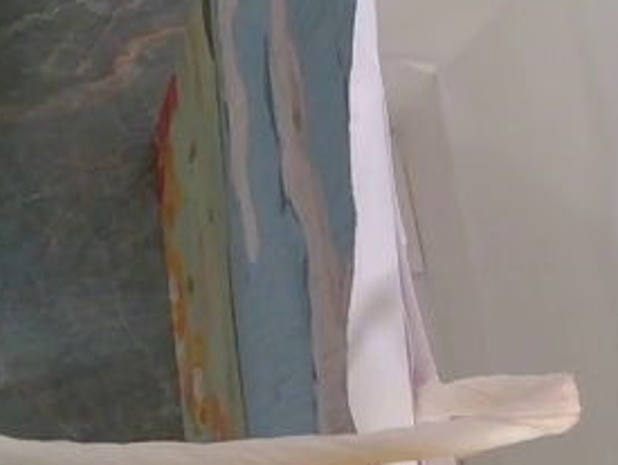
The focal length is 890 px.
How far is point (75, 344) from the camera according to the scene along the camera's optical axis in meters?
0.338

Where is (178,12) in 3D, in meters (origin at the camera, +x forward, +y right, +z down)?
(0.395, -0.057, -0.097)

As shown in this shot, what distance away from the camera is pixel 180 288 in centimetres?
32.9

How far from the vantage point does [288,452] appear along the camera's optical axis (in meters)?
0.094

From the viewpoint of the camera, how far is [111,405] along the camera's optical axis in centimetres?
33.5

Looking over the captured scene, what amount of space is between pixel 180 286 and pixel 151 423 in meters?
0.054

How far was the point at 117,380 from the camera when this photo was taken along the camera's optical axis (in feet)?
1.111

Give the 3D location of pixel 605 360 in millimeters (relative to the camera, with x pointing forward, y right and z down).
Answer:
(252, 86, 37)

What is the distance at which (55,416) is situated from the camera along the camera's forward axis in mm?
328

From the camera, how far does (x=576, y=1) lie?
25.9cm

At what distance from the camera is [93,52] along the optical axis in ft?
1.235

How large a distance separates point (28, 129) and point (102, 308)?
78mm

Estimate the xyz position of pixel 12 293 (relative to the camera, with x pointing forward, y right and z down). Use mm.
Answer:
(336, -110, 23)

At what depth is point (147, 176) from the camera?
1.204 ft
